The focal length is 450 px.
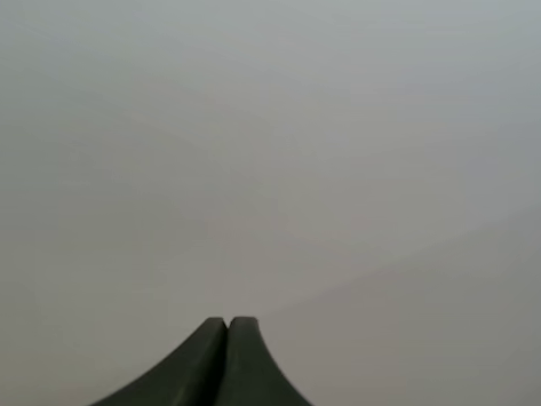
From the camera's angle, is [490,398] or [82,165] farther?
[490,398]

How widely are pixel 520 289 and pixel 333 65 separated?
0.783 ft

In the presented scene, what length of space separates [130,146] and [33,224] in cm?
10.4

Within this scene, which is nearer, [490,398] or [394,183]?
[394,183]

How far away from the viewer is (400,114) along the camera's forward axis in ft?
1.00

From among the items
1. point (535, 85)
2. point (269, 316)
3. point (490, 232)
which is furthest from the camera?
point (269, 316)

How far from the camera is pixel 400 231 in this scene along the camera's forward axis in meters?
0.34

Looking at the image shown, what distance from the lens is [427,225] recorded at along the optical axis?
33.5cm

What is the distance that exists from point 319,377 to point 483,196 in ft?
0.69

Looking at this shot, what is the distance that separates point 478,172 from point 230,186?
18.1cm

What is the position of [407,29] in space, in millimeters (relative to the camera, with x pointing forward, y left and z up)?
(281, -87, 110)

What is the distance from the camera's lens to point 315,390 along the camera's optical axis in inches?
15.69

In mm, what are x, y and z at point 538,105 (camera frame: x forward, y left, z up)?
(299, -183, 67)

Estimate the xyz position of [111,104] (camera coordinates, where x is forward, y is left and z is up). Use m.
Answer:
(0.304, 0.108, 0.067)

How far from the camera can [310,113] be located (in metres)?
0.30

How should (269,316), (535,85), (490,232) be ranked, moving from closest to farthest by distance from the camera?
(535,85)
(490,232)
(269,316)

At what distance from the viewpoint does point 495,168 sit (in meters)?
0.32

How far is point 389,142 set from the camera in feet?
1.02

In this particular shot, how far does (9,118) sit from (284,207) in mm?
202

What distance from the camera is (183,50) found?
0.29m

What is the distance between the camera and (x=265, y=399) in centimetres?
6.9

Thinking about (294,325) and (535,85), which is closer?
(535,85)

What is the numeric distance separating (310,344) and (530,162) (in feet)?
0.74
